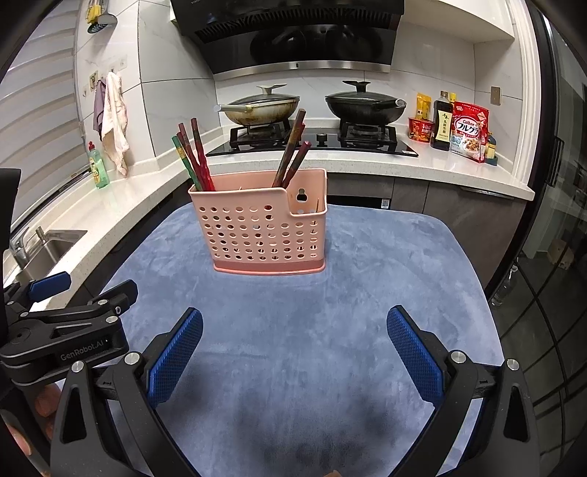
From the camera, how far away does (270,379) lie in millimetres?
221

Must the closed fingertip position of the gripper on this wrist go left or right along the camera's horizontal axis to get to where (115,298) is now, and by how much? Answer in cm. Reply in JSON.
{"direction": "left", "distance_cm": 12.1}

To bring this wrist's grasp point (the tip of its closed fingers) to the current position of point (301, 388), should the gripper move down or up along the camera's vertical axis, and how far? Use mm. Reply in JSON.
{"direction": "down", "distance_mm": 117}

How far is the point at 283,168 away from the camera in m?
0.250

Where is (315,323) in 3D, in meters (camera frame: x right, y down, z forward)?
(0.026, 0.098, 0.279)

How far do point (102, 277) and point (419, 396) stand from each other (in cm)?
62.0

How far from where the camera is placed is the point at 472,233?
0.668m

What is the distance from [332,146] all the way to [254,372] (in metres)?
0.700

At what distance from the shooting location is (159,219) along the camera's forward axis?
0.575 metres

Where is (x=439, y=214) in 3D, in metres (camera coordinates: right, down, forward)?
(0.491, -0.110, 0.655)

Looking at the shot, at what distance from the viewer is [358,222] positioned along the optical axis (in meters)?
0.453

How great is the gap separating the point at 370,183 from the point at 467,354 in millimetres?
545

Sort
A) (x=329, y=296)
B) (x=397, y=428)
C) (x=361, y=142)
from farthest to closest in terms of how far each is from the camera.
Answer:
(x=361, y=142)
(x=329, y=296)
(x=397, y=428)

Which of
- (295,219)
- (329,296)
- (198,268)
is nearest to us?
(295,219)

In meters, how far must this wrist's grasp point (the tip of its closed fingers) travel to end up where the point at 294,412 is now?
0.148

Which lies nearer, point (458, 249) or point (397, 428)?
point (397, 428)

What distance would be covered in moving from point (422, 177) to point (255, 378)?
0.659m

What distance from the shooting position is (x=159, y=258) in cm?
39.3

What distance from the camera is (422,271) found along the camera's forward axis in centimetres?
33.3

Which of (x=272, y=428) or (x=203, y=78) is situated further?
(x=203, y=78)

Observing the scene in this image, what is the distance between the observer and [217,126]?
1082 mm

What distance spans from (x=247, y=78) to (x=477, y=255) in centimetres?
137.5

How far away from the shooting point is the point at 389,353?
9.24 inches

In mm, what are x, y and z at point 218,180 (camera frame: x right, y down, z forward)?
(-116, -99, 320)

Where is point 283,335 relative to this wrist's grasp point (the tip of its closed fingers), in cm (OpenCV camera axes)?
(-1.6, 7.4, 13.7)

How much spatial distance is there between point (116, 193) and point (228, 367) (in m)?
0.723

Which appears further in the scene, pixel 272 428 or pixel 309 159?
pixel 309 159
